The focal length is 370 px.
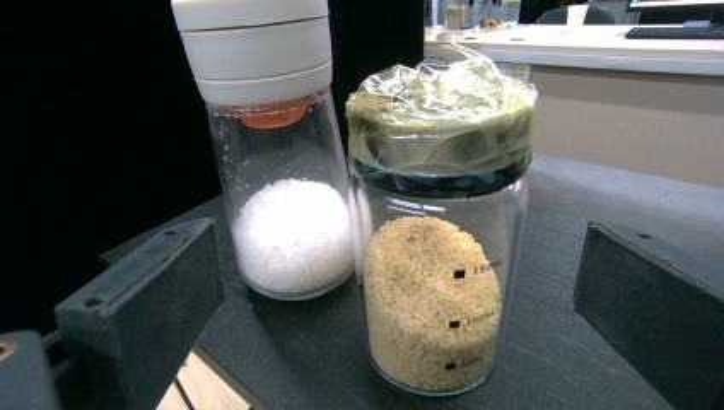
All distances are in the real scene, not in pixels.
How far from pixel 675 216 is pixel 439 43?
4.153 feet

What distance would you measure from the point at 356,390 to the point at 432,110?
112mm

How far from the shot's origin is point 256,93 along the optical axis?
136 millimetres

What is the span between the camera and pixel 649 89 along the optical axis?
3.930ft

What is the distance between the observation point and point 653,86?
118.7 cm

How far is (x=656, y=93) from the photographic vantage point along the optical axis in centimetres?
118.8

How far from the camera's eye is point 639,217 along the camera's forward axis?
63.44 inches

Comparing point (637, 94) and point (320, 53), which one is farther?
point (637, 94)

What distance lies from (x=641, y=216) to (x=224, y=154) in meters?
1.951

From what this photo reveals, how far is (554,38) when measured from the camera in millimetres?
1439

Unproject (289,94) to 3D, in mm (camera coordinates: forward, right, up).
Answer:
(140, -27, 42)

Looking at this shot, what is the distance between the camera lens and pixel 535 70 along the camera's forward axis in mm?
1396

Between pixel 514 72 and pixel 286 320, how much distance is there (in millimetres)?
1525

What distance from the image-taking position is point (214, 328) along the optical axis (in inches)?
7.01

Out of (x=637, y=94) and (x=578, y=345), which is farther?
(x=637, y=94)

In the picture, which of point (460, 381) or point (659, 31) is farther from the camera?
point (659, 31)

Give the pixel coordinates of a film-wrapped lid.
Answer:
(441, 127)

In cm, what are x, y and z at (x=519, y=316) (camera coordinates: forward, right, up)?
(17.0, 7.3, -5.1)
